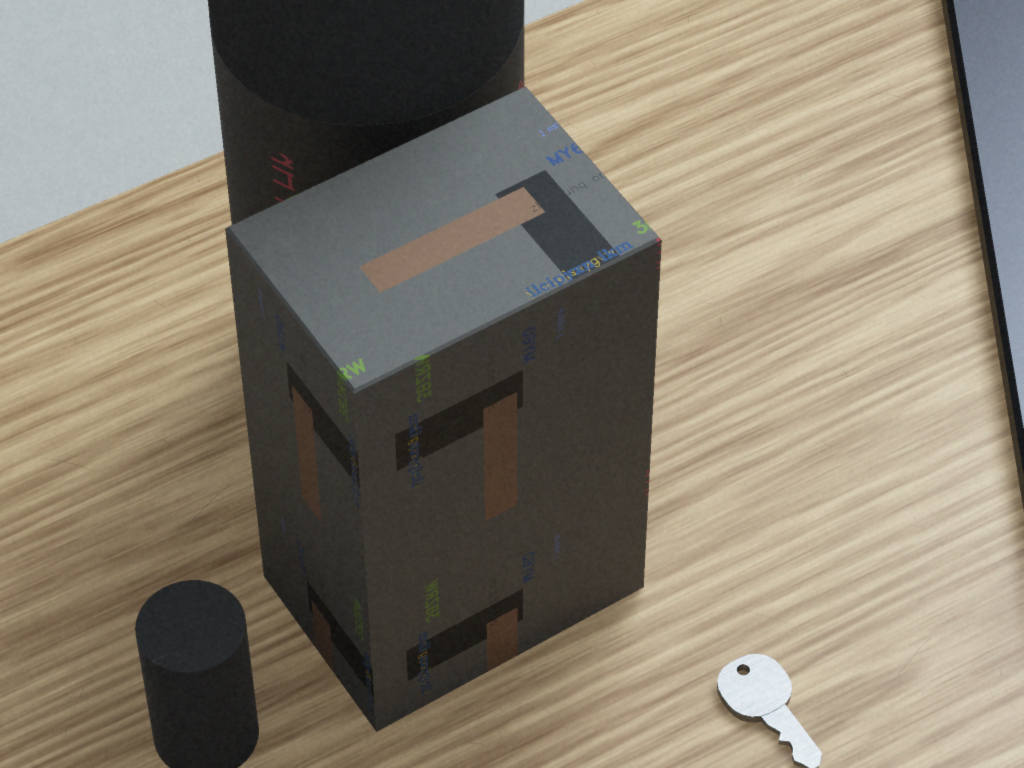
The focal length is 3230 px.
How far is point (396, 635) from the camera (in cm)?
90.4
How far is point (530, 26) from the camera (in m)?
1.112
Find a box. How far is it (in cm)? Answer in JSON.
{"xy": [449, 401], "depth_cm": 83.7}
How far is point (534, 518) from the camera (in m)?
0.903
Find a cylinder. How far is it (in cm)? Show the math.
Location: (198, 676)
Endpoints: (144, 682), (251, 669)
Apparent size = sqrt((251 - 144)**2 + (682 - 669)**2) = 108 px
Real size ~ 3.0 cm
Depth = focal length * real size / apparent size = 3230 * 3.0 / 108 = 89.7 cm
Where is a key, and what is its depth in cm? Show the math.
Location: (766, 703)
Endpoints: (729, 663), (821, 755)
Apparent size = sqrt((821 - 729)**2 + (755 - 663)**2) = 130 px
Real size ~ 4.0 cm
Depth = focal length * real size / apparent size = 3230 * 4.0 / 130 = 99.4 cm
